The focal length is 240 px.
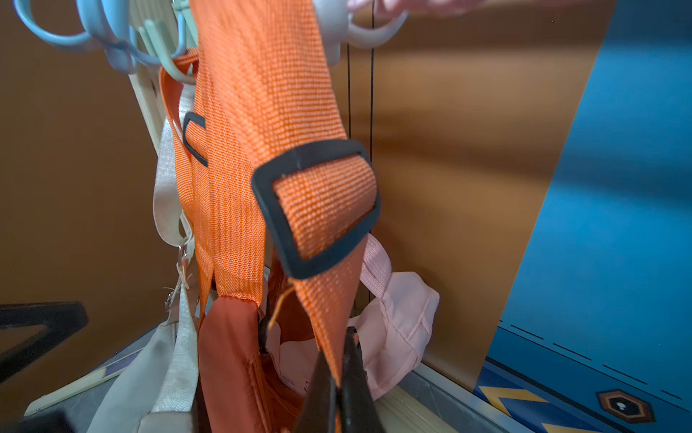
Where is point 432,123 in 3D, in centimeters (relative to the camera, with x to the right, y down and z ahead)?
(11.0, -9.6, 28.3)

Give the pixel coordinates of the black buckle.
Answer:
(278, 222)

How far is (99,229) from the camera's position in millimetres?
455

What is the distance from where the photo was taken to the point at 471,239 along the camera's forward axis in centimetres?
31.0

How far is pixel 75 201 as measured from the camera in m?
0.421

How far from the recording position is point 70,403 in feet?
1.344

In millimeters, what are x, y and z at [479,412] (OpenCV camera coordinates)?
(226, 300, 387)

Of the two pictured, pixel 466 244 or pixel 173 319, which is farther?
pixel 466 244

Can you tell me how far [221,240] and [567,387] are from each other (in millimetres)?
447

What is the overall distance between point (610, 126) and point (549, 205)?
7.7 cm

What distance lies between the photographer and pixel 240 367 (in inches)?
7.13

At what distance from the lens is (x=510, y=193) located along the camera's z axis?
0.264 meters

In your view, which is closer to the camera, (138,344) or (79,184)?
(79,184)

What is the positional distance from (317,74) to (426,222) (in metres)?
0.307

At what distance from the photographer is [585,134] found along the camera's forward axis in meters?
0.213

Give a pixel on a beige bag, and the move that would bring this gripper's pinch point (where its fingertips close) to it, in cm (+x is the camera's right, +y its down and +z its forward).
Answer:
(150,374), offset (-21.3, 12.1, 17.8)

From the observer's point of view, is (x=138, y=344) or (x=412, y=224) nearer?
(x=412, y=224)

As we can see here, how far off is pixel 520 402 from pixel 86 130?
0.808m

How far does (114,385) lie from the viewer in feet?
0.926

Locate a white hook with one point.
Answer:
(333, 26)

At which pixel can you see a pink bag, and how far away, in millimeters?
[396, 318], 252 millimeters
